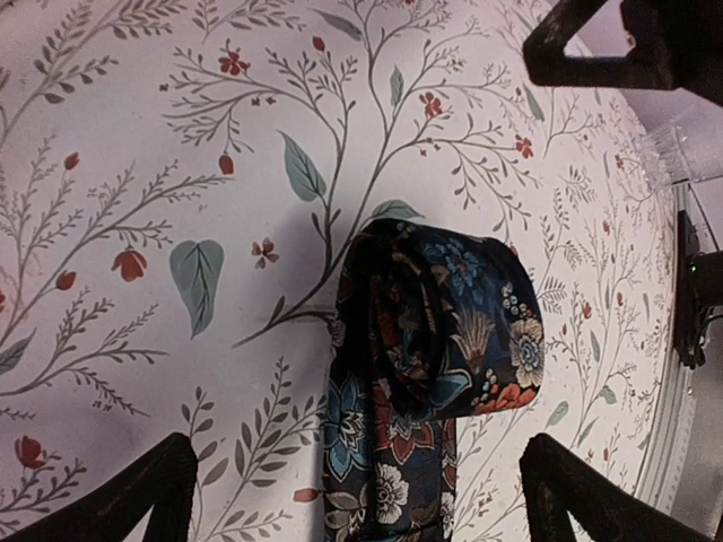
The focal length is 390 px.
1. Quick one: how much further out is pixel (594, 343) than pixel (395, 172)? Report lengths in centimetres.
5.0
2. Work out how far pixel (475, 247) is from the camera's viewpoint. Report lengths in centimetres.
12.7
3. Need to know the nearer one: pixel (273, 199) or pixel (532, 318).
pixel (532, 318)
